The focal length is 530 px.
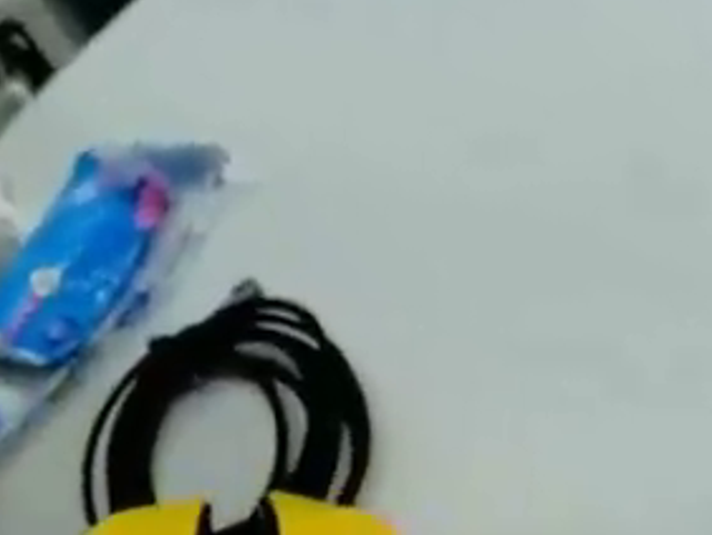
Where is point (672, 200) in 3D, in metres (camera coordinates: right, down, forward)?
(0.138, -0.027, 0.199)

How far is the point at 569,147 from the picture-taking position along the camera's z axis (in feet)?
0.782

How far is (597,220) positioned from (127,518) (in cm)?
19.8

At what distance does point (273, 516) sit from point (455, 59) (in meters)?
0.299

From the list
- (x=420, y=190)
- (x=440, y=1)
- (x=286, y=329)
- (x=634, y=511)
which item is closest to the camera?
(x=634, y=511)

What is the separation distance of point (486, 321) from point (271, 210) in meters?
0.134

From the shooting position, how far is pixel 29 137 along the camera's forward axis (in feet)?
1.763

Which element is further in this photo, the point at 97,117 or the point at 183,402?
the point at 97,117

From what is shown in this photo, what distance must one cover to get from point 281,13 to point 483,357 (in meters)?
0.432

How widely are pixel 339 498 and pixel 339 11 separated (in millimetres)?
413

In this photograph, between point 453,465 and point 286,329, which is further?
point 286,329

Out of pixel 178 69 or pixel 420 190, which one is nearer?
pixel 420 190

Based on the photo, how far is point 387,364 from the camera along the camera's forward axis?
0.195m

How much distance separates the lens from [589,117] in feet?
0.812

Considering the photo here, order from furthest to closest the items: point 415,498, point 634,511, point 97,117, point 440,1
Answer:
point 97,117
point 440,1
point 415,498
point 634,511

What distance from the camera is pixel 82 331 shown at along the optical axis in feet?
0.781

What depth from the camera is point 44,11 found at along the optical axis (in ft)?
9.580

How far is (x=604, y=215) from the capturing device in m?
0.207

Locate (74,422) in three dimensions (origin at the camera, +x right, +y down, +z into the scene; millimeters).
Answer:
(-128, 75, 218)

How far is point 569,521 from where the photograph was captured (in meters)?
0.138

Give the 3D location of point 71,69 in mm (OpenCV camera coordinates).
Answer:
(-409, -303, 677)

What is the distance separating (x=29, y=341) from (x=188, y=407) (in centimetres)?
10.5

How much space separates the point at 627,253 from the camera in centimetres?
19.2
